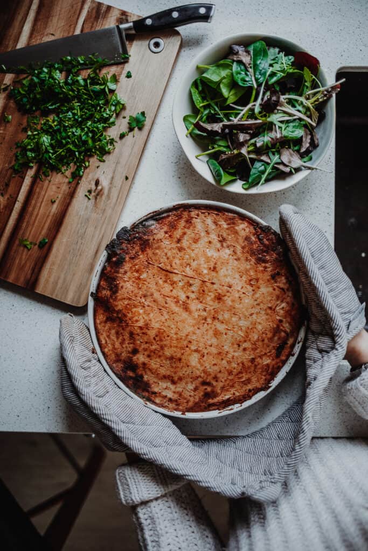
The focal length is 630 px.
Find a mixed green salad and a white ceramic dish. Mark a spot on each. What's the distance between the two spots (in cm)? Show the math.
Mixed green salad: at (258, 113), depth ≈ 77.7 cm
White ceramic dish: at (144, 402), depth ≈ 77.9 cm
Offset across the image ≈ 38.1 cm
Depth offset = 77.9 - 77.7 = 0.2 cm
Total distance = √(offset across the image² + depth offset²) = √(38.1² + 0.2²) = 38.1 cm
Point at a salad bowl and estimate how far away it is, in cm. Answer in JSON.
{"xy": [188, 107], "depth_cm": 79.7}
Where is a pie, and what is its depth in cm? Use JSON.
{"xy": [198, 309], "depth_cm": 77.8}
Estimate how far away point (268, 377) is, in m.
0.782
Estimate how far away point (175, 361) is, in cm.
77.8
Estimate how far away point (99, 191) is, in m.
0.821
